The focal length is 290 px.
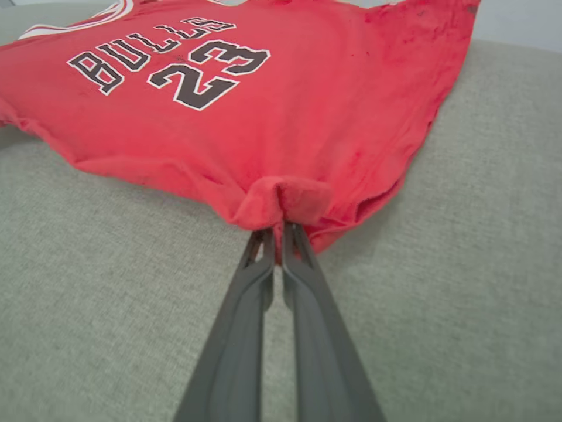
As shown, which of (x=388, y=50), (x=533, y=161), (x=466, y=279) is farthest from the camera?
(x=388, y=50)

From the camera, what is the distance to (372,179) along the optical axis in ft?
0.560

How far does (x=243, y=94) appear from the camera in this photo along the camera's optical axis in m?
0.219

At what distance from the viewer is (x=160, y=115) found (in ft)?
0.678

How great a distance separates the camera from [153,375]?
0.138 metres

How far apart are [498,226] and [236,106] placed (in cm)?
18.3

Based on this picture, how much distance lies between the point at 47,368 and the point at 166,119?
6.60 inches

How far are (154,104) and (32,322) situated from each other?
6.50 inches

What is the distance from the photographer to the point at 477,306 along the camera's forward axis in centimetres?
13.9

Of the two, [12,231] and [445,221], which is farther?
[12,231]

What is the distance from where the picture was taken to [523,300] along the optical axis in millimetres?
139

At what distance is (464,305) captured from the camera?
5.51 inches

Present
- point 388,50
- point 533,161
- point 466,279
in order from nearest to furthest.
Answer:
point 466,279 < point 533,161 < point 388,50

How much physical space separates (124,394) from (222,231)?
3.74 inches

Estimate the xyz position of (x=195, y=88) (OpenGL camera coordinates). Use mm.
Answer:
(-69, 99, -228)

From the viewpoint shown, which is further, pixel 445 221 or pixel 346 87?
pixel 346 87

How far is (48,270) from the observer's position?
0.562ft

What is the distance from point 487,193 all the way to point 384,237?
0.226 ft

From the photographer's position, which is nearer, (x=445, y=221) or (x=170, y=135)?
(x=445, y=221)

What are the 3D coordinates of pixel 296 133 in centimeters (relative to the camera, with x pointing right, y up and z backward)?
(1.0, 5.2, -19.4)

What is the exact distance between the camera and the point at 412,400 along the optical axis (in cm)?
12.5

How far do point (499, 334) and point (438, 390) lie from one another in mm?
39

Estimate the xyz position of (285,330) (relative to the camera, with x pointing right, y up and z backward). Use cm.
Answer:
(0.2, -5.9, -14.3)
